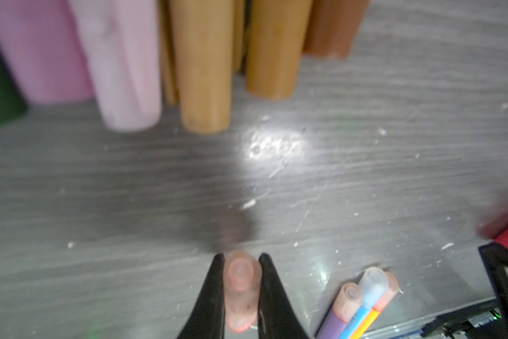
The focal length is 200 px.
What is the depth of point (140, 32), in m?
0.035
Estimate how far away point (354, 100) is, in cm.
6.9
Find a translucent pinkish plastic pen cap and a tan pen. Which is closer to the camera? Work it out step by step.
Translucent pinkish plastic pen cap: pixel (348, 302), depth ≈ 15.5 cm
Tan pen: pixel (281, 3), depth ≈ 3.9 cm
Comparison: 3.9 < 15.5
Closer: tan pen
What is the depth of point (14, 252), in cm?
7.3
